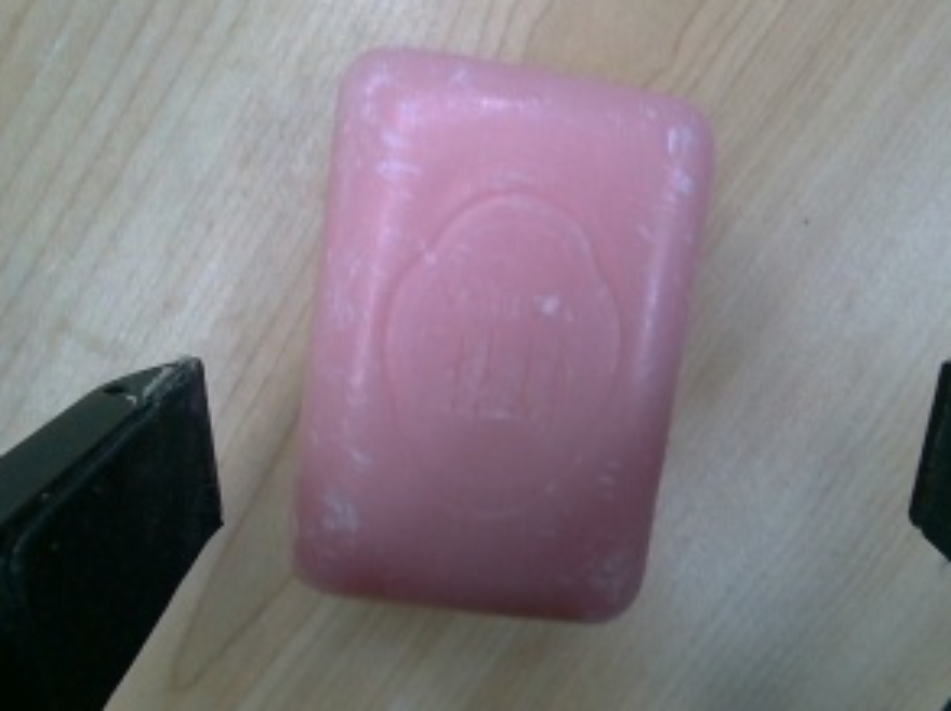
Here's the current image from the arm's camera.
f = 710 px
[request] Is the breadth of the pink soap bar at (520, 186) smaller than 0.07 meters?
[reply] Yes
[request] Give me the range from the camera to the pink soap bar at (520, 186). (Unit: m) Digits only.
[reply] 0.092
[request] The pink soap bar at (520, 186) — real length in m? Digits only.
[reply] 0.073
